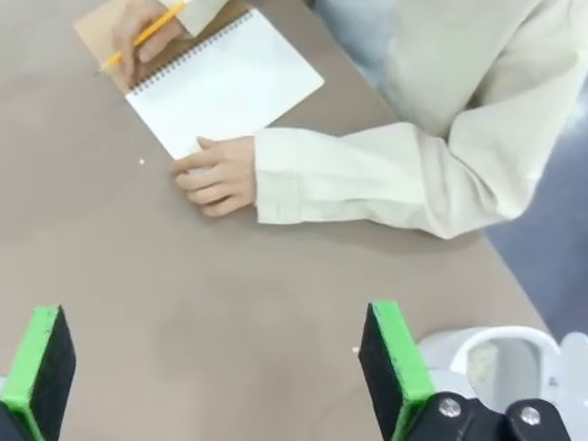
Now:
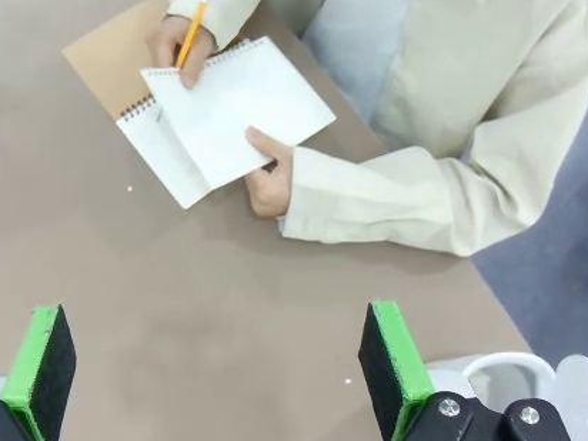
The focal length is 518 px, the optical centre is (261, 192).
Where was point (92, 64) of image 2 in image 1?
[103, 40]
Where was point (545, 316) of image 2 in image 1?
[572, 282]
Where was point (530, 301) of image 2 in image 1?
[557, 267]
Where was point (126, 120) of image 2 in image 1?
[135, 94]
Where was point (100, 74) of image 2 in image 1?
[112, 50]
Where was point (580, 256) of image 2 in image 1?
out of view
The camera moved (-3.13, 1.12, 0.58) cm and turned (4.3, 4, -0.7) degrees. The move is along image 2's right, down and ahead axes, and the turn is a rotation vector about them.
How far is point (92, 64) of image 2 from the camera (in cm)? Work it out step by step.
In image 1: (103, 40)
Lens distortion: too large to triangulate
Depth ≈ 63.3 cm
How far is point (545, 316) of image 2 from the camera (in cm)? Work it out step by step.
In image 1: (572, 282)
Lens distortion: too large to triangulate
Depth ≈ 152.4 cm
